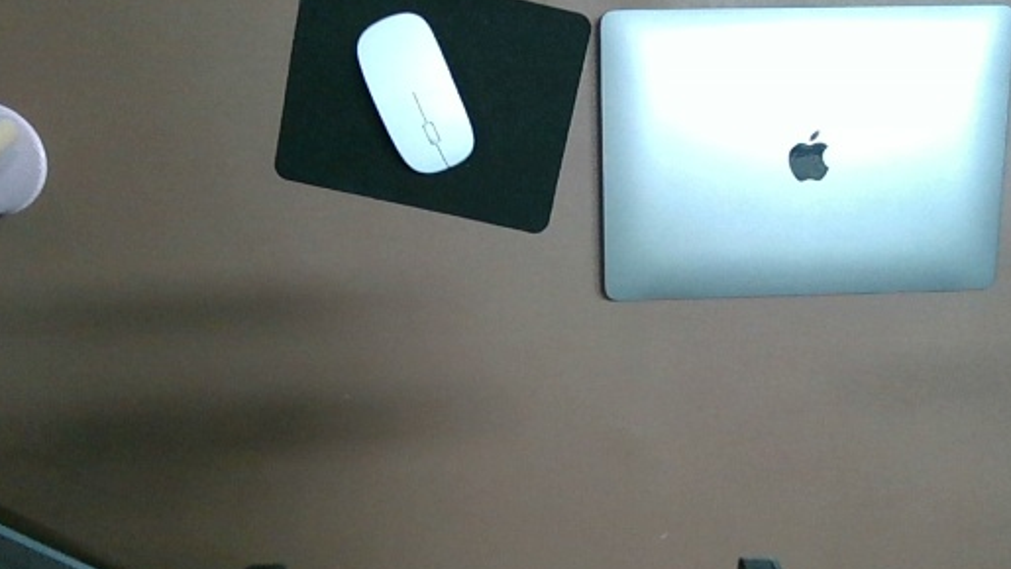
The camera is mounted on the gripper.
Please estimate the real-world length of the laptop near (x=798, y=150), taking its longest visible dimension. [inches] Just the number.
11.9
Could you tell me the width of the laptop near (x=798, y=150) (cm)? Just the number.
20.9
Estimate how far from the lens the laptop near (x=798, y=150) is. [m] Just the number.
0.562
